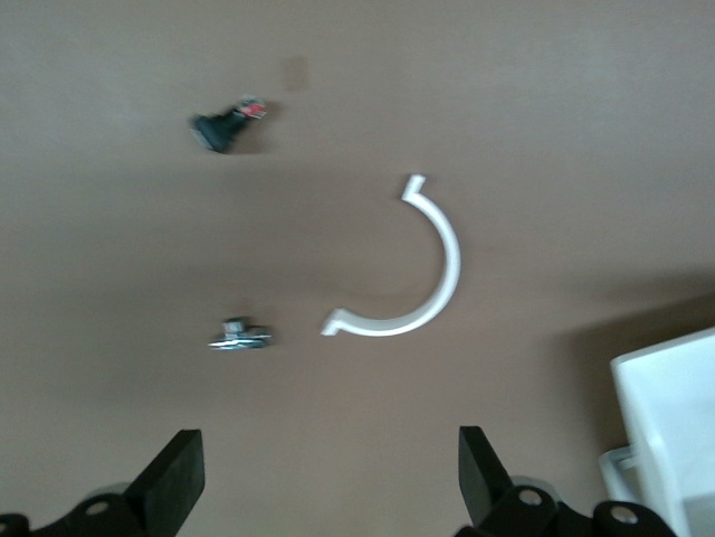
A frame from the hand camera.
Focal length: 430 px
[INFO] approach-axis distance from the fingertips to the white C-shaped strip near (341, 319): 0.306 meters
